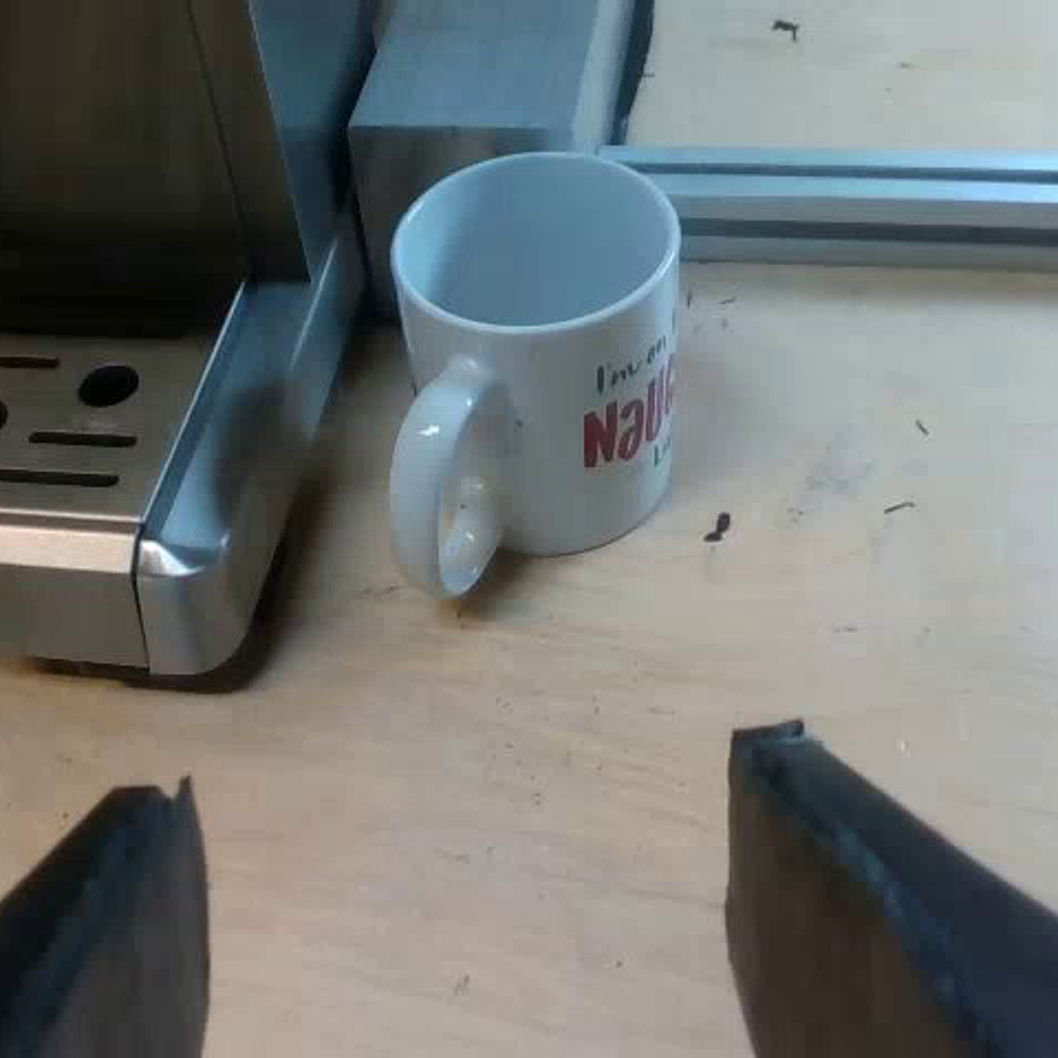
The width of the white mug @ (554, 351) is 0.077 m.
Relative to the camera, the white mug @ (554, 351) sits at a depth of 0.360 m.
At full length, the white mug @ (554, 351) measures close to 0.121 m.
